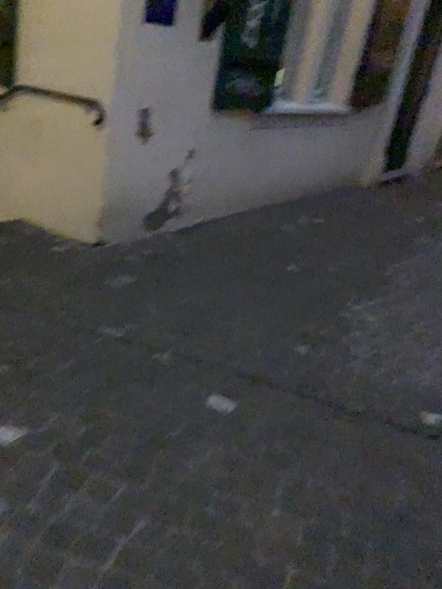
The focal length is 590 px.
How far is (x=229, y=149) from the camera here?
4799mm

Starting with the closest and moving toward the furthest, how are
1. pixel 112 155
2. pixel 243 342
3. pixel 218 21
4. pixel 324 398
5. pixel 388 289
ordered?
pixel 324 398 → pixel 243 342 → pixel 112 155 → pixel 218 21 → pixel 388 289

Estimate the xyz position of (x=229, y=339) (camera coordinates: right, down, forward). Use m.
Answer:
(0.04, 0.23, 3.00)

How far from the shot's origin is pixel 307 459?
2.22m

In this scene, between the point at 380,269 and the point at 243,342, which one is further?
the point at 380,269

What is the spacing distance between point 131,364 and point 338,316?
1.54 m

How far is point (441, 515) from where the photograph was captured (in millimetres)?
2102

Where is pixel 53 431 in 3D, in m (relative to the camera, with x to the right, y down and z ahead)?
(-0.58, 0.48, 2.04)

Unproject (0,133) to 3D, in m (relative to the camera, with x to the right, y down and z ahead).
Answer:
(-1.49, -1.09, 3.94)

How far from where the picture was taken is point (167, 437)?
215 cm

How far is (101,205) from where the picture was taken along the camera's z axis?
3.64 m

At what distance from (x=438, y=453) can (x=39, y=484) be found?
1607 millimetres

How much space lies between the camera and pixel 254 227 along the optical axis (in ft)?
16.3

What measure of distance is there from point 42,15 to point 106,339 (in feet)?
6.75

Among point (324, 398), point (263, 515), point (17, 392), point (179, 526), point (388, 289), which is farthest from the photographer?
point (388, 289)

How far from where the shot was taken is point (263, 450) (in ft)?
7.23

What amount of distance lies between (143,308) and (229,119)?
2.15 metres

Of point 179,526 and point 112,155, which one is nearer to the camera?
point 179,526

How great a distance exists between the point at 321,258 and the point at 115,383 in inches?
103

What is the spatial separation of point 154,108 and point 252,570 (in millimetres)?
2954

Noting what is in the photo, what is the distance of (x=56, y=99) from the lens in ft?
11.6

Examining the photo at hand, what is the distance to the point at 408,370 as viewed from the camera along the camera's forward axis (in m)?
3.15

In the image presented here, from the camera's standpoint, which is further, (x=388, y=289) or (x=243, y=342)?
(x=388, y=289)
